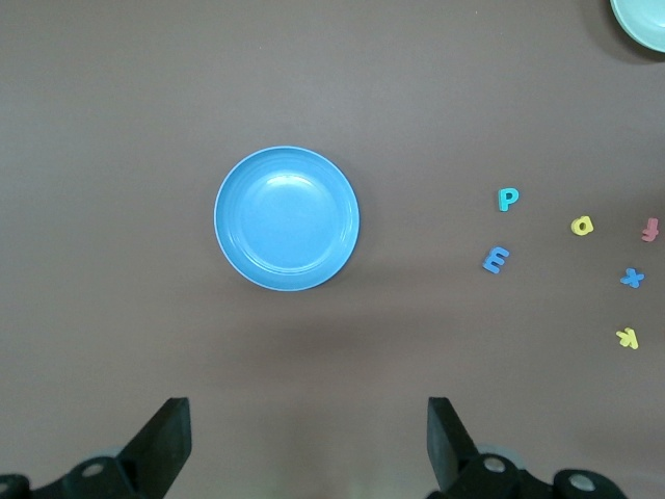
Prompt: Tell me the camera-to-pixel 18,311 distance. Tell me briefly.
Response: It's 599mm away.

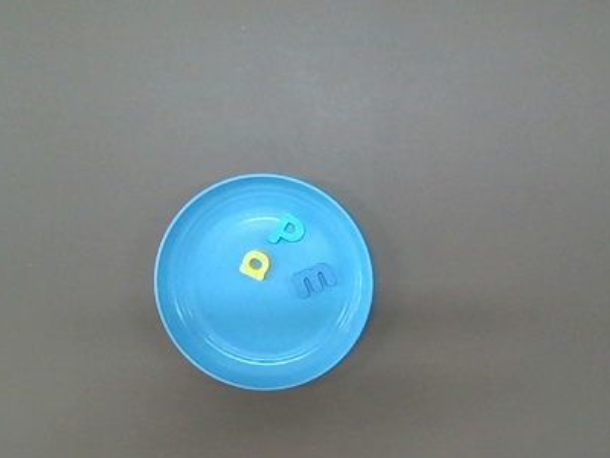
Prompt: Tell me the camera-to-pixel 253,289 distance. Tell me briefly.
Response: It's 552mm away.

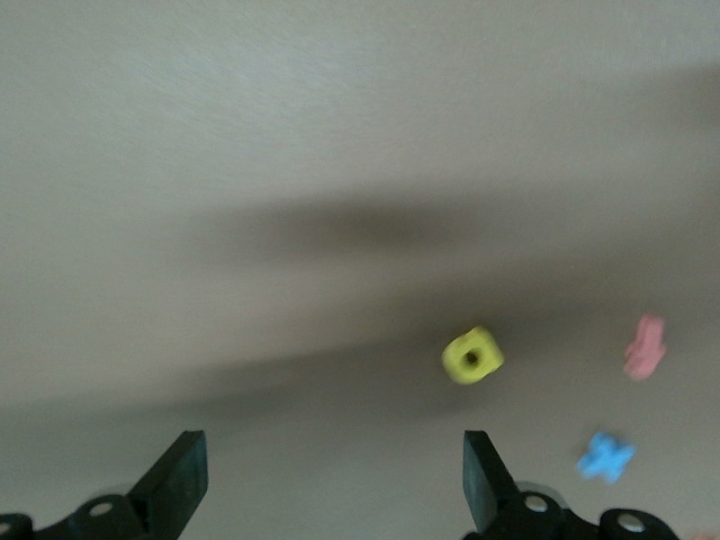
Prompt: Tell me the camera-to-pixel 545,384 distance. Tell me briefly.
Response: It's 245mm away.

